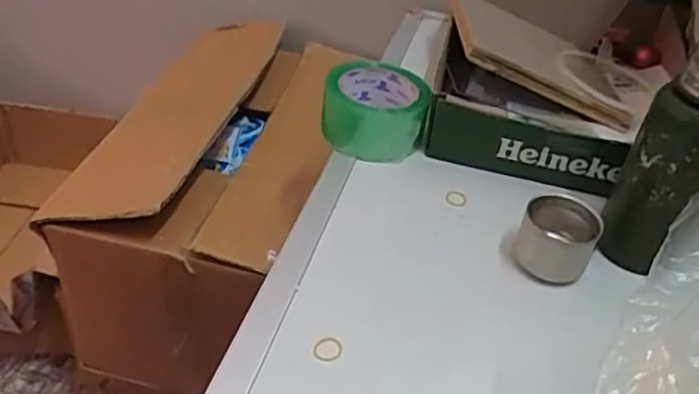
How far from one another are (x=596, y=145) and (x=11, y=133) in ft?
3.73

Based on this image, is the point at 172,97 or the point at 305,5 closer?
the point at 305,5

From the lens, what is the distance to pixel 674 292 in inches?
11.12

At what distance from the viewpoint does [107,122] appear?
1.25 metres

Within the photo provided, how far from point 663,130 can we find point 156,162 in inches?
39.27

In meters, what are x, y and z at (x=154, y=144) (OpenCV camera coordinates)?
(-0.380, -0.101, 1.246)

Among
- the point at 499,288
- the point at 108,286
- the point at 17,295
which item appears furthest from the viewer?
the point at 17,295

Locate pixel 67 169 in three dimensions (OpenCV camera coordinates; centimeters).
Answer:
(-55.7, -5.4, 126.2)

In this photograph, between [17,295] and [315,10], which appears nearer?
[315,10]

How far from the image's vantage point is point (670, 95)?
0.48 m

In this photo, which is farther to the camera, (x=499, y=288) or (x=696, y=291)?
(x=499, y=288)

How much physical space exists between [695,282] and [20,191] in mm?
1253

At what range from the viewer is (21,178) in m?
1.26

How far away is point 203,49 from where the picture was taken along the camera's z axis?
1.09m

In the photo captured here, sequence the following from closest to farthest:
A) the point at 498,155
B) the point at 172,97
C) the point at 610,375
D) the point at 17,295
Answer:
the point at 610,375 → the point at 498,155 → the point at 17,295 → the point at 172,97

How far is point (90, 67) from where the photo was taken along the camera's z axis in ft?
4.22

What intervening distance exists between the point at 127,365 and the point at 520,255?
57.0 centimetres

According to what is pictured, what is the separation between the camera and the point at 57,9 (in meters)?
1.27

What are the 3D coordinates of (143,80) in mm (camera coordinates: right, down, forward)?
(-393, -222, 1220)

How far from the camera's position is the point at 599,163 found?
58.6 centimetres

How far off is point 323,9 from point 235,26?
0.710 feet

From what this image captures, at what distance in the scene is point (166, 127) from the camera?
1217 mm

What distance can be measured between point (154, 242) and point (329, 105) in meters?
0.24
